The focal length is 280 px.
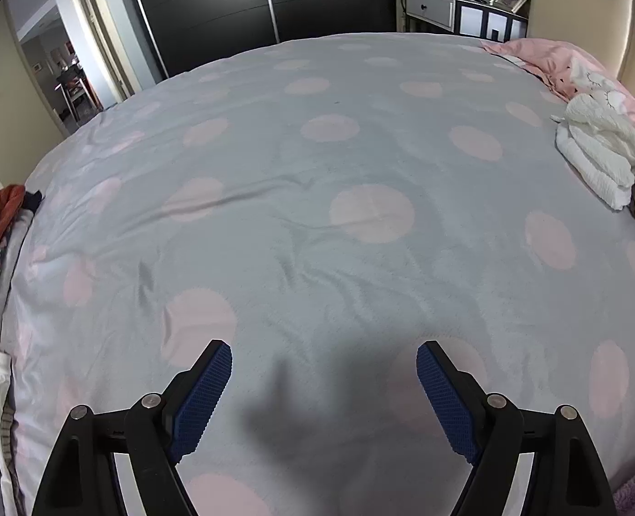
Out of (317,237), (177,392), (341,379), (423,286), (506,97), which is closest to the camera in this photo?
(177,392)

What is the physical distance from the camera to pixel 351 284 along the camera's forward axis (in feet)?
0.67

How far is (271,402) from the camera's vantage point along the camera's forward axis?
166 mm

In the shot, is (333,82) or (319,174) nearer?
(319,174)

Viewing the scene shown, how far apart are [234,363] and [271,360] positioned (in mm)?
27

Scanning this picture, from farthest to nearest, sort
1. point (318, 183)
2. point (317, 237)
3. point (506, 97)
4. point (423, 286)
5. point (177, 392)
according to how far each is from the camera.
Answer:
point (506, 97) → point (318, 183) → point (317, 237) → point (423, 286) → point (177, 392)

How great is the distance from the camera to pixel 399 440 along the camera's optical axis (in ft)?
0.47

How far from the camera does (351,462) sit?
14.0 cm

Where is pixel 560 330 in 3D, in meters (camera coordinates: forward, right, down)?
(0.157, 0.195, 0.056)

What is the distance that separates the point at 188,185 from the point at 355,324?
0.783 ft

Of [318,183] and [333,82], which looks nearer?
[318,183]

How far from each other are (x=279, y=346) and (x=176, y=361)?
8.4cm

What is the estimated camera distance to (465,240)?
0.21m

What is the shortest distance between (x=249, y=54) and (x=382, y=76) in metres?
0.41

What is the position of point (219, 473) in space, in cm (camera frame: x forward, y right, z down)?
(14.1, -6.8, 14.5)

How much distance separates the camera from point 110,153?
0.39 m

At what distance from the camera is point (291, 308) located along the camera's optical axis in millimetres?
200

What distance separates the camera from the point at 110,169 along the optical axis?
0.36 meters

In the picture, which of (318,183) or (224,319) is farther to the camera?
(318,183)

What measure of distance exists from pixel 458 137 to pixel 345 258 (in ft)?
0.72

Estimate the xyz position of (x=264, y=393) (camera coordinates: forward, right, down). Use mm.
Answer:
(170, -36, 90)

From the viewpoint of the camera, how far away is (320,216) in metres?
0.24

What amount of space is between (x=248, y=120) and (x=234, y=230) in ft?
0.66
